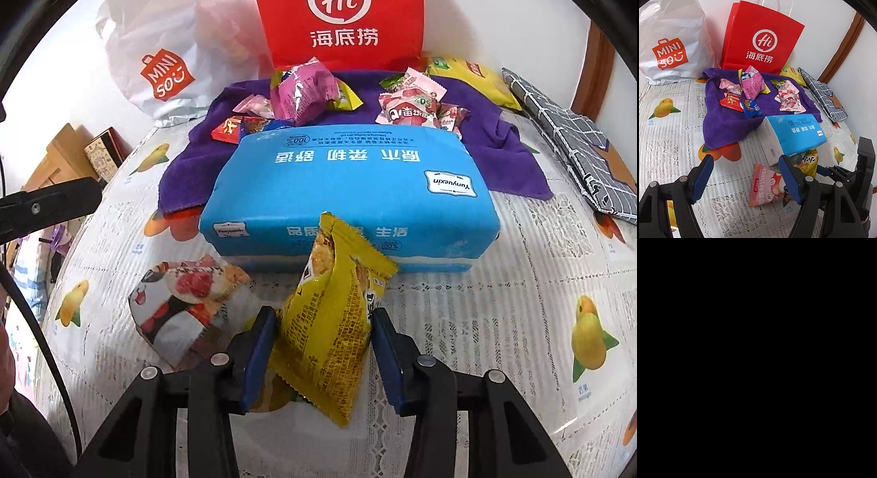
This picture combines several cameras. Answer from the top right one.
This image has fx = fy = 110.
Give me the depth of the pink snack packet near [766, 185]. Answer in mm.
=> Estimated at 170 mm.
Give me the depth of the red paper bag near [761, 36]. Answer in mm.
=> Estimated at 287 mm.
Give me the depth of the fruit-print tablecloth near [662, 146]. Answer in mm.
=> Estimated at 154 mm.
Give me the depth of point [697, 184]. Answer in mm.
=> Estimated at 63 mm.
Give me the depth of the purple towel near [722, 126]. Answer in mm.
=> Estimated at 194 mm.
